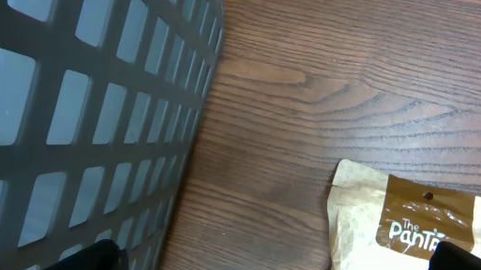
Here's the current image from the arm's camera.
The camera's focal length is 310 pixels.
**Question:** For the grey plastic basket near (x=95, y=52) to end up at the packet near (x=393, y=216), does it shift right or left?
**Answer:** Right.

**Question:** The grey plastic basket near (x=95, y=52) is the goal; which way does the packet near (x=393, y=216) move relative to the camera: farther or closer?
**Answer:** Closer.

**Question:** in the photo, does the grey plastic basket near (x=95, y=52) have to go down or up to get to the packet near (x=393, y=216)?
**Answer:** Down.

